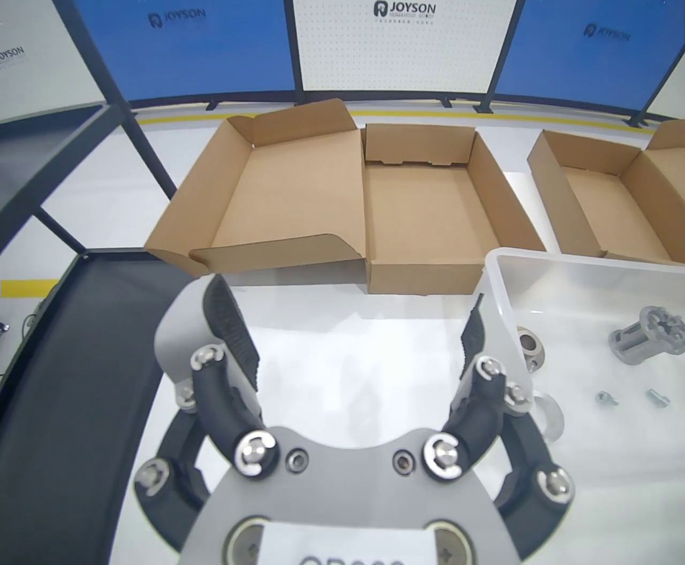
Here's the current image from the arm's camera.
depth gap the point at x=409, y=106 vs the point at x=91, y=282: 134.2 cm
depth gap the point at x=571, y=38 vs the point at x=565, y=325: 109.5 cm
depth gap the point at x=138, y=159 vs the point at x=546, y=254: 118.7 cm
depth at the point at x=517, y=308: 32.0 cm
